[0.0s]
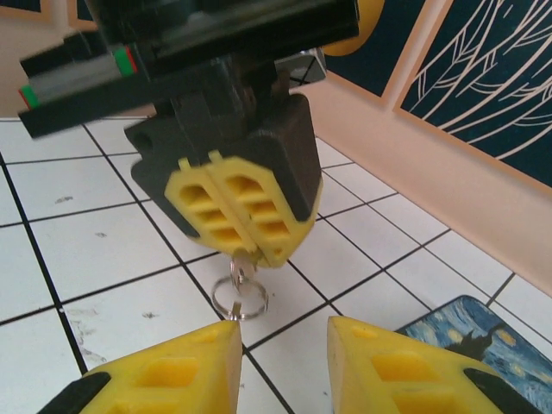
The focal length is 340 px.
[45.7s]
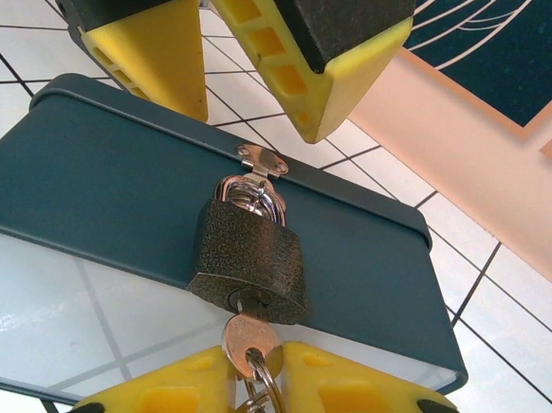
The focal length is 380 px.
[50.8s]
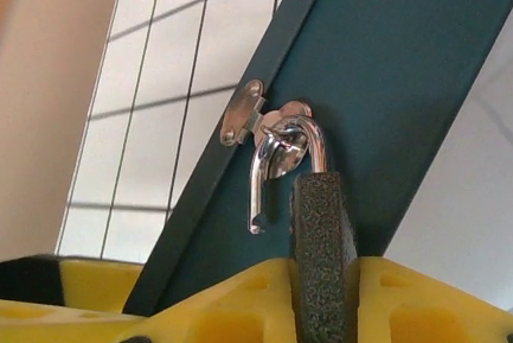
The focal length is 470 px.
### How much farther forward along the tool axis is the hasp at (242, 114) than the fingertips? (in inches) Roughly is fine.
2in

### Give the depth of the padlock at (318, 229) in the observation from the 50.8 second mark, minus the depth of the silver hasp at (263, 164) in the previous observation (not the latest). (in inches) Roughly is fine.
-2in

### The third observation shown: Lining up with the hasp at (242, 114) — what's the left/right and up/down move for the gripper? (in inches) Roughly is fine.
left 1in, up 0in

